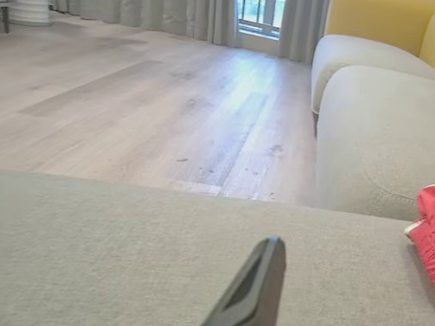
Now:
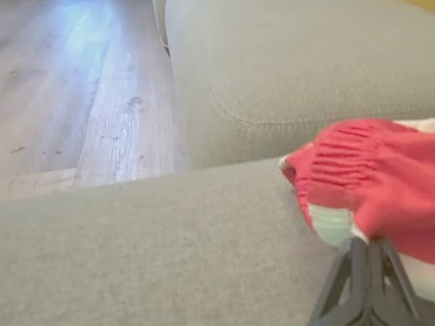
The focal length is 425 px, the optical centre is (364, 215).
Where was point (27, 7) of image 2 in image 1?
[212, 52]
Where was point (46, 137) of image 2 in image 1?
[204, 157]
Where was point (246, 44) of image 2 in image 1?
[395, 132]
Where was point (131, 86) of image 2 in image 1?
[276, 135]
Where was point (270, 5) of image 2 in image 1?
[416, 105]
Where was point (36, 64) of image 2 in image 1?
[210, 98]
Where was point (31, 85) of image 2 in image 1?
[202, 113]
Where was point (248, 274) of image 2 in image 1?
[395, 283]
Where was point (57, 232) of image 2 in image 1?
[276, 224]
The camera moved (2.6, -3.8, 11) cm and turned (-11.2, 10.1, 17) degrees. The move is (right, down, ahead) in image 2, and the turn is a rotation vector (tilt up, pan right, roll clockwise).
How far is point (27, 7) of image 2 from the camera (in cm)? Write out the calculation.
Match in image 1: (212, 52)
Lens distortion: too large to triangulate
Estimated depth ~ 236.0 cm
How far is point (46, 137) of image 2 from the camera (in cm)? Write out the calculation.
Match in image 1: (204, 157)
Lens distortion: too large to triangulate
Estimated depth ~ 109.6 cm
